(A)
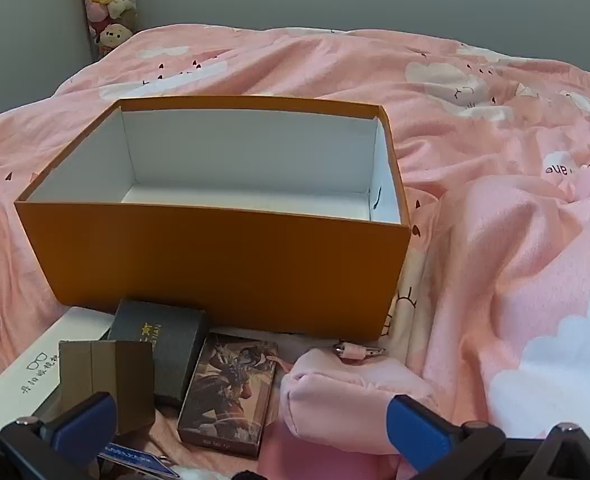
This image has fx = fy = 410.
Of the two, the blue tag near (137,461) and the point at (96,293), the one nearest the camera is the blue tag near (137,461).
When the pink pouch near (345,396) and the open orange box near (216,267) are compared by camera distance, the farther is the open orange box.
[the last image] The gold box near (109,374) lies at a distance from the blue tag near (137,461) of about 59 millimetres.
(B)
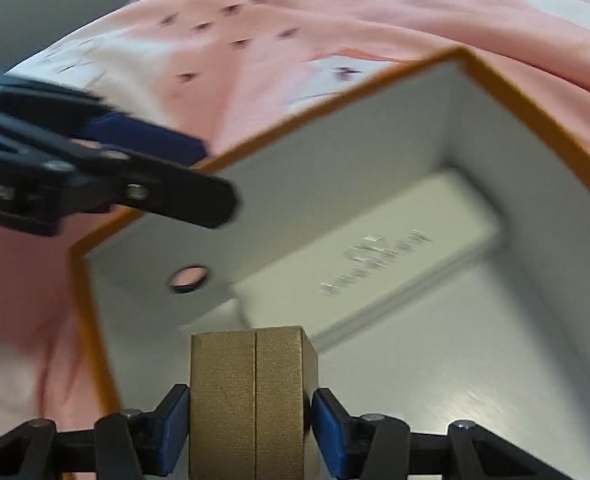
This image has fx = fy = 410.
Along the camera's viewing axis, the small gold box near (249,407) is 123 millimetres out.
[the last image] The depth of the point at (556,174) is 168 millimetres.
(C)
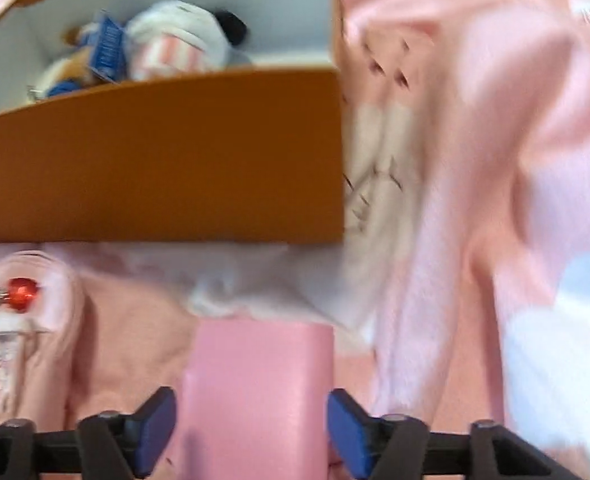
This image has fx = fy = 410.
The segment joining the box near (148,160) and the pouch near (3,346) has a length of 121 millimetres.
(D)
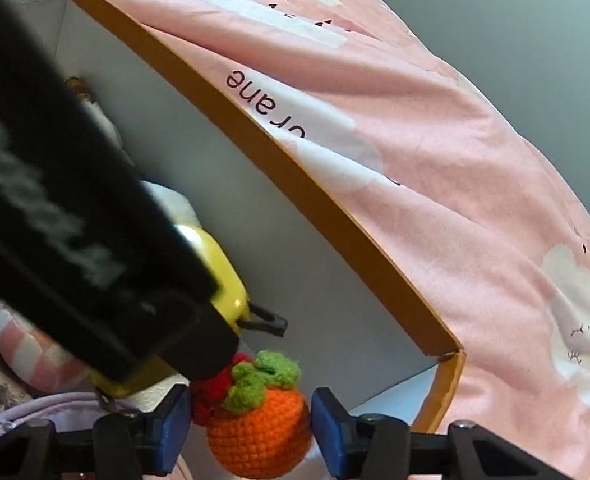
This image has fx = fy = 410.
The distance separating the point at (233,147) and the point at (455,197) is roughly 237 millimetres.
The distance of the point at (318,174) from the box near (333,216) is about 141 millimetres.
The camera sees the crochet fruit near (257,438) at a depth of 117 millimetres.
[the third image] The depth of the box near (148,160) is 185 millimetres.
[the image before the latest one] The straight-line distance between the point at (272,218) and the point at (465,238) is 99 millimetres.
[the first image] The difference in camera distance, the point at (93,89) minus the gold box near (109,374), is 445 millimetres.
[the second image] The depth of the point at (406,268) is 228 millimetres.
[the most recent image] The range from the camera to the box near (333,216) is 169 millimetres.
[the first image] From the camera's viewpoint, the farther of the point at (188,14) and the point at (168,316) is the point at (188,14).
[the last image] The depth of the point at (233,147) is 184 millimetres.
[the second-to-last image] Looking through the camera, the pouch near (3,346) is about 172 millimetres away.
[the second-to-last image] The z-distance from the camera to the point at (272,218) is 220 millimetres.
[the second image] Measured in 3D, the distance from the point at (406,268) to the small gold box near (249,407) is 135 millimetres.
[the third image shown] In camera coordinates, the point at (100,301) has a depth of 224 millimetres.
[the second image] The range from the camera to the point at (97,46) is 317 millimetres.
